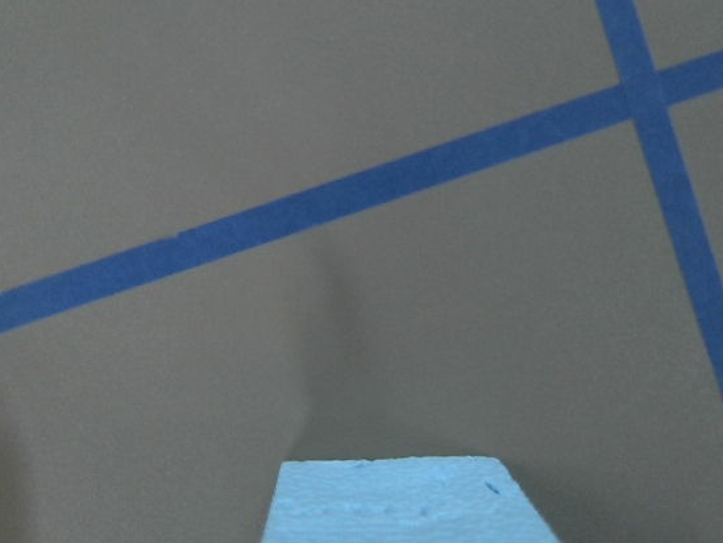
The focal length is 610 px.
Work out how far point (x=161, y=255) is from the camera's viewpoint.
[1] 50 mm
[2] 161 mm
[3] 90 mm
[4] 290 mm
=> [2] 161 mm
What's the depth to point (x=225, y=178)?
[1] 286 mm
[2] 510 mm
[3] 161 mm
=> [3] 161 mm
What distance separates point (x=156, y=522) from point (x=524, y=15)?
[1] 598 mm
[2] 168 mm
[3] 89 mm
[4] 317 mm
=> [2] 168 mm
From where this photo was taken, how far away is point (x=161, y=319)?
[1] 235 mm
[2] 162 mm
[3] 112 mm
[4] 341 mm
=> [2] 162 mm
